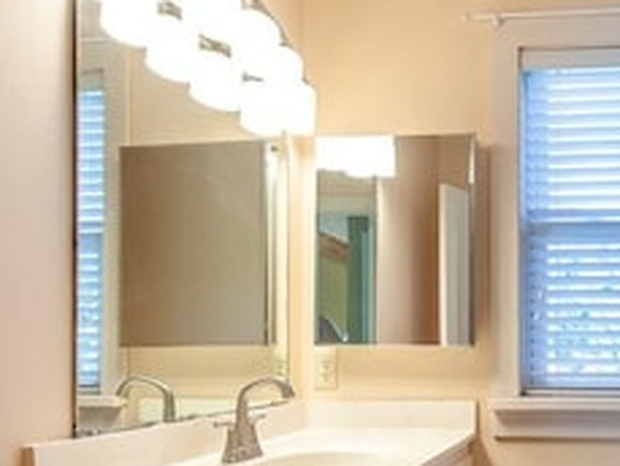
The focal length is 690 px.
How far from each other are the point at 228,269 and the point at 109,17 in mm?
661

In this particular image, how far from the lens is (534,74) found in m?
2.22

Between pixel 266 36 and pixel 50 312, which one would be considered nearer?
pixel 50 312

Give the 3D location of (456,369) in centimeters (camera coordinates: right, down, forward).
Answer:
(47, 44, 215)

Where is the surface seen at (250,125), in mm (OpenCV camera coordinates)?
(-131, -282, 2116)

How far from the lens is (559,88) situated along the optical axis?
7.18 feet

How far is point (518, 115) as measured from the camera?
7.17 feet

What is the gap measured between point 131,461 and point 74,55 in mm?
807

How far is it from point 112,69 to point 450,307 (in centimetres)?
108

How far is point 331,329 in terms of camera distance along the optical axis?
2267mm

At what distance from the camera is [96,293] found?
5.11ft

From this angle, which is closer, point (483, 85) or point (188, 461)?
point (188, 461)

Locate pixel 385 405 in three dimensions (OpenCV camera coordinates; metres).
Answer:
(0.25, 0.55, 2.19)

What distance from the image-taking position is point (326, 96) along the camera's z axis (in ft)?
8.05

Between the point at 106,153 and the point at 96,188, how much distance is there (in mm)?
84

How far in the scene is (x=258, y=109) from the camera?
212 cm

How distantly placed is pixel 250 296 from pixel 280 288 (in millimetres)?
196

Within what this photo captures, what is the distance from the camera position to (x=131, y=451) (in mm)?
1555

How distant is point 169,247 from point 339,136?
2.57ft

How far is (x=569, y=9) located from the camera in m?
2.17

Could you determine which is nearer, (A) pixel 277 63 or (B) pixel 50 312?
(B) pixel 50 312
